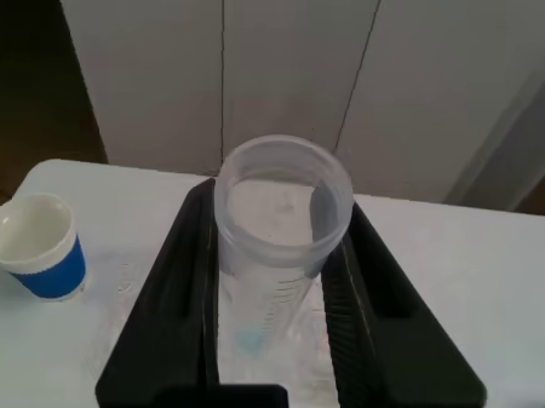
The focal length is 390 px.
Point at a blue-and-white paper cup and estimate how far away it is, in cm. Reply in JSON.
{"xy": [35, 245], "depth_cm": 34.0}
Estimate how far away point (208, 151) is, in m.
1.392
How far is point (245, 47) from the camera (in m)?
1.077
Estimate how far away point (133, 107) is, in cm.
119.1
